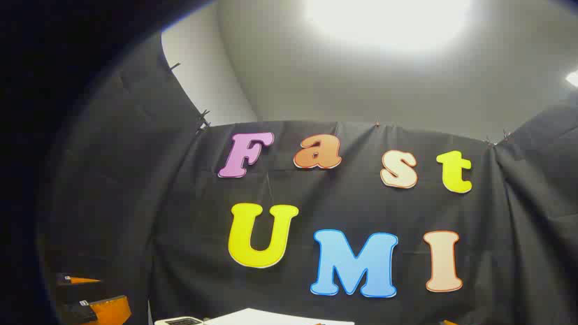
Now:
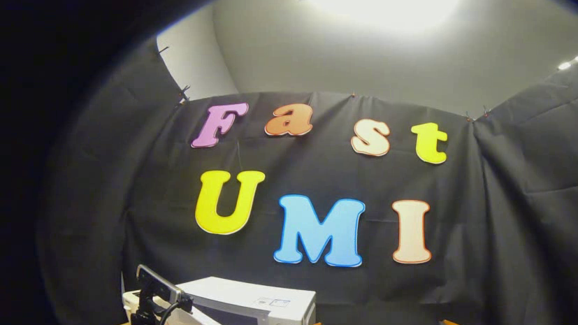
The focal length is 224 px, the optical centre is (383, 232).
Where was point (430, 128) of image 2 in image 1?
[454, 157]
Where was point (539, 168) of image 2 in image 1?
[560, 192]
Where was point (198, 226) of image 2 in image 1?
[232, 259]
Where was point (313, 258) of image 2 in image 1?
[349, 290]
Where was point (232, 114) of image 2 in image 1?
[258, 144]
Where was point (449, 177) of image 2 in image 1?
[476, 206]
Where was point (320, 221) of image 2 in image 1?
[355, 254]
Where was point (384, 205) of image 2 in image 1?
[415, 236]
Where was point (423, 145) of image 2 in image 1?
[449, 175]
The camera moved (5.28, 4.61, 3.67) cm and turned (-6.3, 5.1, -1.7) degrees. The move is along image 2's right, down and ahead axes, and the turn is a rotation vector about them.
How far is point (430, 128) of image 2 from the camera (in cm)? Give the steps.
Same point in image 1: (454, 157)
Lens distortion: too large to triangulate
Depth by eye ≈ 104.5 cm
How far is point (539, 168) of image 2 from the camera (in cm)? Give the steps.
Same point in image 1: (560, 192)
Lens distortion: too large to triangulate
Depth by eye ≈ 69.0 cm
